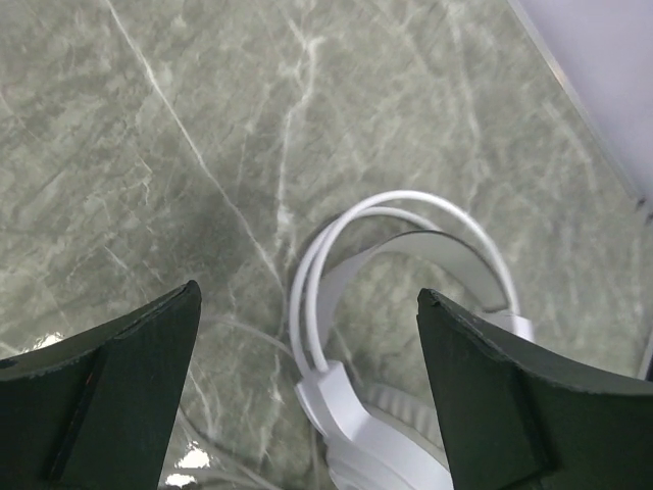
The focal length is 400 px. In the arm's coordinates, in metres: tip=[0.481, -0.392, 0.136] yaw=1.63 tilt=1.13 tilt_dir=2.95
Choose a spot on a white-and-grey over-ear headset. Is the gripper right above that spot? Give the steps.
White-and-grey over-ear headset: at (380, 438)
Where the gripper would land: (230, 304)
Offset right in the picture ≈ 0.065 m
Offset up in the picture ≈ -0.070 m
Picture right, in the arm's axes = (cos(yaw), sin(yaw)) = (cos(1.63), sin(1.63)) = (-0.059, 0.998)
Picture up, in the arm's axes = (-sin(yaw), cos(yaw)) = (-0.998, -0.059)
Move = offset right · picture right + offset up · picture up = 0.065 · (-0.059, 0.998) + (-0.070) · (-0.998, -0.059) = (0.066, 0.069) m
New position = tip + move = (0.481, -0.392) + (0.066, 0.069) = (0.547, -0.323) m
Distance to move = √(0.066² + 0.069²) = 0.095 m
Lined up (within 0.02 m)? 0.095 ≥ 0.02, so no
